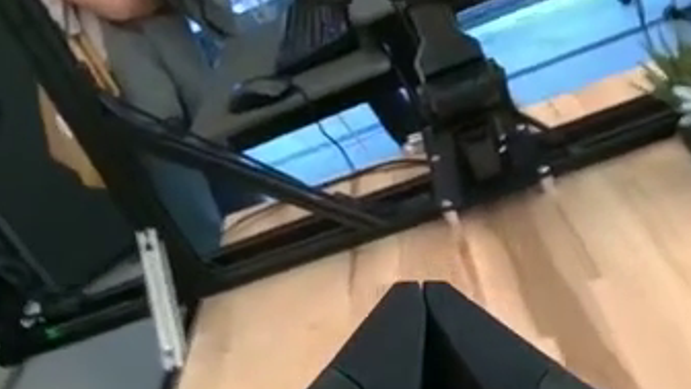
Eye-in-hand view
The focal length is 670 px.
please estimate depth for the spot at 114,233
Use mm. 3031 millimetres or so.
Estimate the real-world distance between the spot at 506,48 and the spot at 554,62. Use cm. Just about 36.7 centimetres.
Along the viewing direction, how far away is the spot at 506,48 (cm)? I'd estimate 317.1 centimetres.
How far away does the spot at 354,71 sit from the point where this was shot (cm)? It's 107.4 centimetres away.
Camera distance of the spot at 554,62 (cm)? The camera is 285.3 centimetres from the spot at 554,62.
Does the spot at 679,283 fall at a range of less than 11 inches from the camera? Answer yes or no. no
